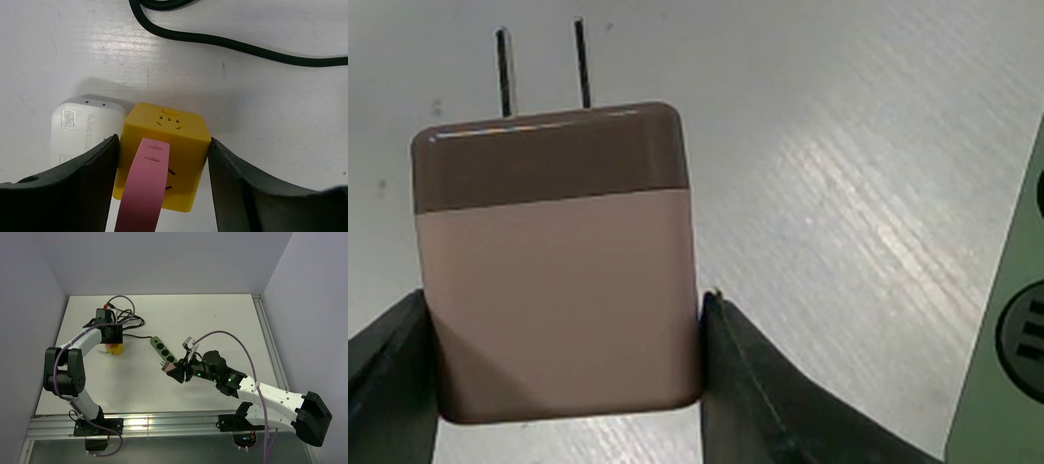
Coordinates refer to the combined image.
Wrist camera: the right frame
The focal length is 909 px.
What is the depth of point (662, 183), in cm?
13.1
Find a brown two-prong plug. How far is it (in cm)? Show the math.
Position in the image: (554, 261)
Edges: (419, 233), (690, 211)
Apparent size = sqrt((690 - 419)**2 + (233 - 211)**2) = 272 px
Real size ~ 4.0 cm
Distance = focal length * real size / apparent size = 909 * 4.0 / 272 = 13.4 cm
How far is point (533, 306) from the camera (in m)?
0.132
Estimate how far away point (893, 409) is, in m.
0.284
